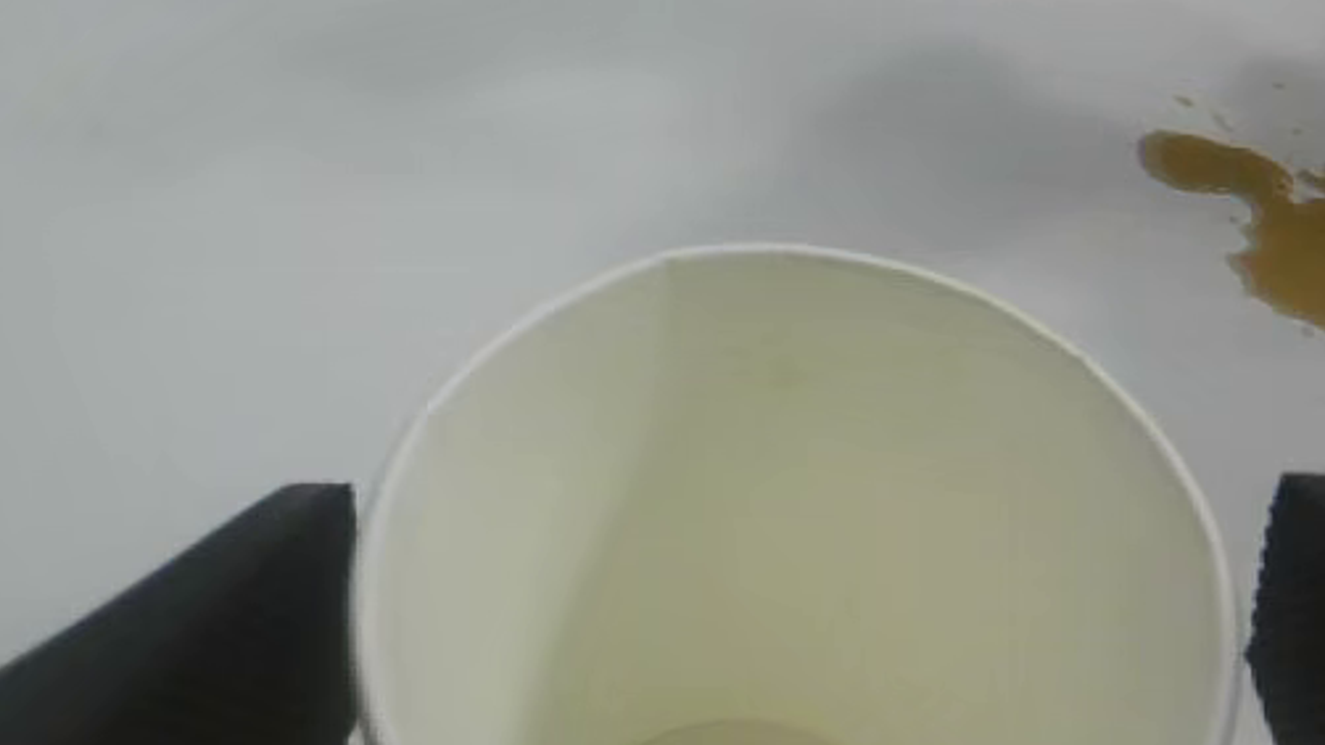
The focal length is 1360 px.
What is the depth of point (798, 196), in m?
0.288
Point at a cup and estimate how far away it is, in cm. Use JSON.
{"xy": [735, 677], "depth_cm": 17.5}
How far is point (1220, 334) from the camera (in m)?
0.268
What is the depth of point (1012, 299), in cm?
26.9
